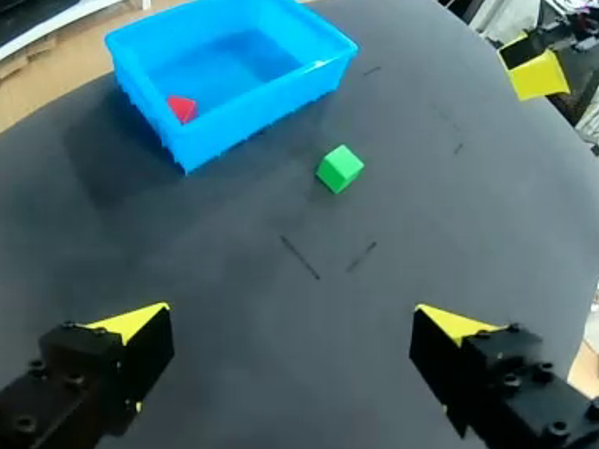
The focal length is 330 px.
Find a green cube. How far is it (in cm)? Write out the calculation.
Pixel: (338, 168)
Edge pixels: (323, 184), (354, 153)
Span in the image = √((354 - 323)² + (184 - 153)²) = 44 px
Actual span ≈ 4.1 cm
Distance = focal length × actual span / span in the image = 330 × 4.1 / 44 = 30.7 cm
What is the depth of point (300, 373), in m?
0.235
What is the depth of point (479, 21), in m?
2.027
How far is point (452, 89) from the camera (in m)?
0.471
